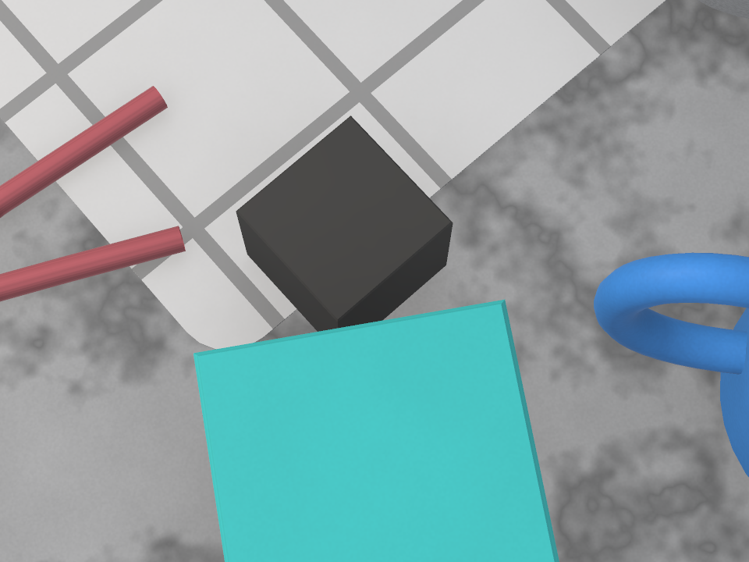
[INFO] distance camera to the block at (345, 232): 35.2 cm
[INFO] the spot at (371, 57) range from camera: 40.1 cm
[INFO] the spot at (269, 416) depth: 31.2 cm
[INFO] nearest pick (the spot at (418, 360), the spot at (682, 77)): the spot at (418, 360)
